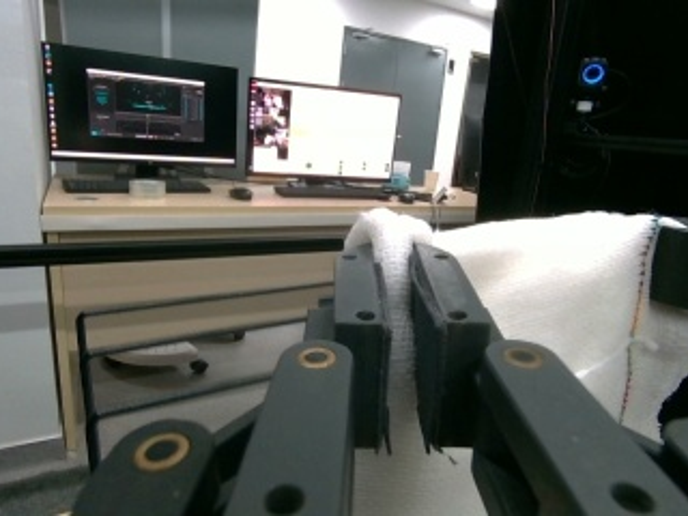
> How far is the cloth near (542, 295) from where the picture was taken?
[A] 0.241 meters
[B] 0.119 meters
B
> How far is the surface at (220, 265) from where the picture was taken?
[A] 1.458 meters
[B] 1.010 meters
A
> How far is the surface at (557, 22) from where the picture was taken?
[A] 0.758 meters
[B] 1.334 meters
B
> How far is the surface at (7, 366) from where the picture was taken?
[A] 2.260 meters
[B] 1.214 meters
B
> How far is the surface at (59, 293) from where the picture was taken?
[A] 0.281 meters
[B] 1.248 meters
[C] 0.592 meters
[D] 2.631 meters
B
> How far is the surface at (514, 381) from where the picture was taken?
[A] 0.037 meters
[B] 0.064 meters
B
